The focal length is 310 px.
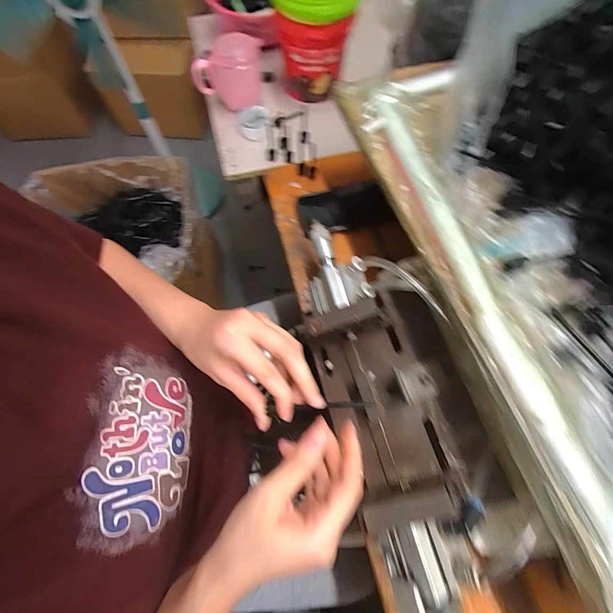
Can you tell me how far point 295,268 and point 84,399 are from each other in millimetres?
300

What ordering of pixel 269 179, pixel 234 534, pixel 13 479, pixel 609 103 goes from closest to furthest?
1. pixel 13 479
2. pixel 234 534
3. pixel 609 103
4. pixel 269 179

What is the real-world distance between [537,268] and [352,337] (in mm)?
182

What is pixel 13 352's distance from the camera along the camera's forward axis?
18.1 centimetres

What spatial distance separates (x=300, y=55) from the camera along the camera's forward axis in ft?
1.661

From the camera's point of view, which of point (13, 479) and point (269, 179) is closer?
point (13, 479)

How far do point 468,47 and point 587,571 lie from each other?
0.437 m

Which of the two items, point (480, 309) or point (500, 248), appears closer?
point (480, 309)

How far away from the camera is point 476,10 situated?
26.7cm

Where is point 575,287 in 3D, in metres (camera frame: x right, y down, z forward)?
(0.242, -0.017, 0.280)

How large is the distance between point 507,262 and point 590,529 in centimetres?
20.3

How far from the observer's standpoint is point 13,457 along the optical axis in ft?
0.551

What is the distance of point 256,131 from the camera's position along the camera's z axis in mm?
531

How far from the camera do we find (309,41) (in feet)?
1.568

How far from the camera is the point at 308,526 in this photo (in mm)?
207

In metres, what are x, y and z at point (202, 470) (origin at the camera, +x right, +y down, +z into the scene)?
(-0.113, 0.178, 0.336)

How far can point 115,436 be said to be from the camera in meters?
0.226

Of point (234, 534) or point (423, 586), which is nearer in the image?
point (234, 534)

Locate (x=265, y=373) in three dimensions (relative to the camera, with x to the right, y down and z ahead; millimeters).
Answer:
(-31, 52, 238)

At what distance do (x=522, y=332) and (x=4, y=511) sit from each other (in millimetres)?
357

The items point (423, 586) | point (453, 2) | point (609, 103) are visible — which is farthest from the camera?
point (453, 2)

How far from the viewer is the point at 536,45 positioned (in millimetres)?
328

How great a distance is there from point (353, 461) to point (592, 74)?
15.39 inches
